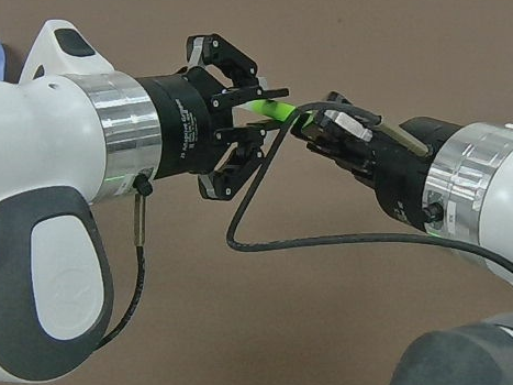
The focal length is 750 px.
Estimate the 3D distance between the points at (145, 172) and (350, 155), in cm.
14.6
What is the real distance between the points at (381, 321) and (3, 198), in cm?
52.4
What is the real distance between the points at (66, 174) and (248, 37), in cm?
47.9
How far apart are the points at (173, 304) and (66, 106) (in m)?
0.440
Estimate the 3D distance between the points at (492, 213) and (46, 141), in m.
0.260
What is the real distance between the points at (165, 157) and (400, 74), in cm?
42.6
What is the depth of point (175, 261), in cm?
85.9
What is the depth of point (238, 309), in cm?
85.7
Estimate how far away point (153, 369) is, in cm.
84.8
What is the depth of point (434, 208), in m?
0.449
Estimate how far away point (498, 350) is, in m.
0.360
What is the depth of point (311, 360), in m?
0.850
